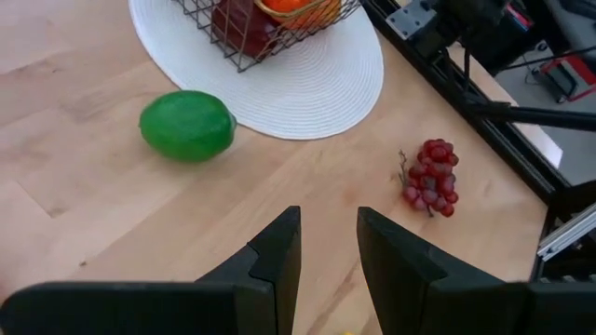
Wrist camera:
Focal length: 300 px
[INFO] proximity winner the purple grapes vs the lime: lime
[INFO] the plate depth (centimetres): 41
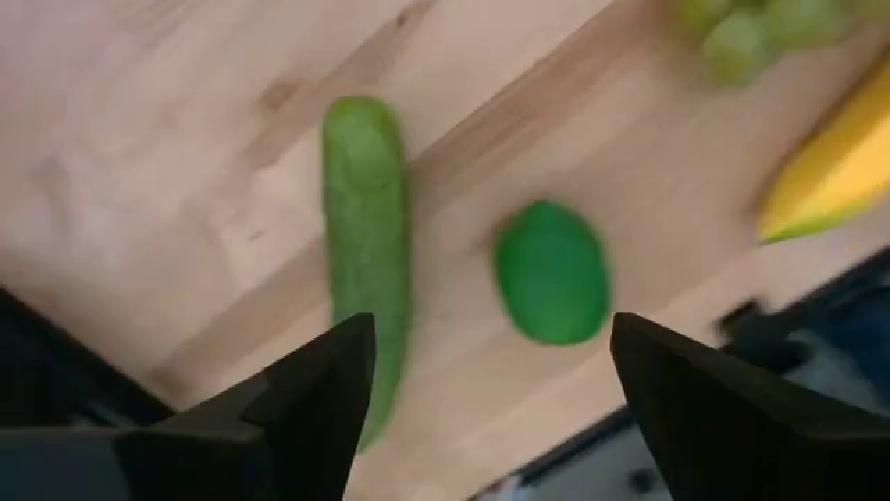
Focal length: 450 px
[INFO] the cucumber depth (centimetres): 17
